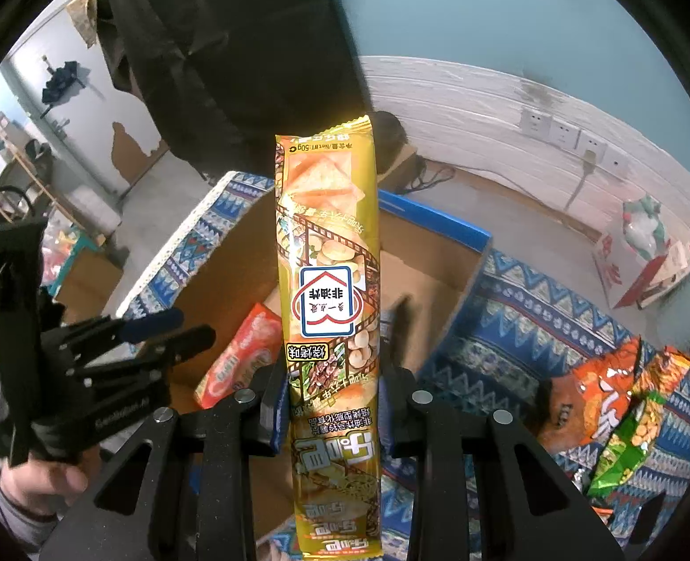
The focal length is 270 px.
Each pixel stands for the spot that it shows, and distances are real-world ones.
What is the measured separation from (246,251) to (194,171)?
157.1 cm

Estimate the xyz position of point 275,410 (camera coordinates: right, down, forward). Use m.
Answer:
(-0.020, 0.039, 0.073)

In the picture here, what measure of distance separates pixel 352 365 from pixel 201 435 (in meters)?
0.054

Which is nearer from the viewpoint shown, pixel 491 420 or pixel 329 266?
pixel 491 420

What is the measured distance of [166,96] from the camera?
44.1cm

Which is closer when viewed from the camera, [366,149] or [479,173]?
[366,149]

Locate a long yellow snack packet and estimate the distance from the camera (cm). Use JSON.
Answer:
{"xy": [329, 274], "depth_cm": 9.1}

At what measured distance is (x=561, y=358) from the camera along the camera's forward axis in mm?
218

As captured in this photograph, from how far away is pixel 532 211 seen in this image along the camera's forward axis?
2.342 feet

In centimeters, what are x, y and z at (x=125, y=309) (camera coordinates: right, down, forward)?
(-43.4, 5.9, 41.1)

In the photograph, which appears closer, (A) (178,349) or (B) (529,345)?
(A) (178,349)

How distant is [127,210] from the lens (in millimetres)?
1534

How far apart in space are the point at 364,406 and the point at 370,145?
0.325 ft

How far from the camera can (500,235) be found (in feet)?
2.346

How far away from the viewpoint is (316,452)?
0.285 feet

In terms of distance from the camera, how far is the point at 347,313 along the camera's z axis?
90 mm

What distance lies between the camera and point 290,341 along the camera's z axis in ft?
0.295

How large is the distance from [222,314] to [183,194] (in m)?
1.412
